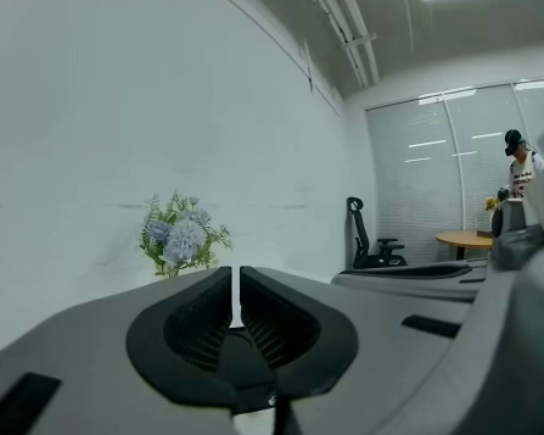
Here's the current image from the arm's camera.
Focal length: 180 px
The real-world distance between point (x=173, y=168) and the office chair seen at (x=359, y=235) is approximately 199.7 centimetres.
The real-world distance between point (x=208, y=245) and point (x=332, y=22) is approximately 199.9 centimetres.
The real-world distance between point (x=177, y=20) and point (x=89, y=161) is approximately 56.9 centimetres.
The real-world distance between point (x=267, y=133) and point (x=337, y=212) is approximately 112.5 centimetres.
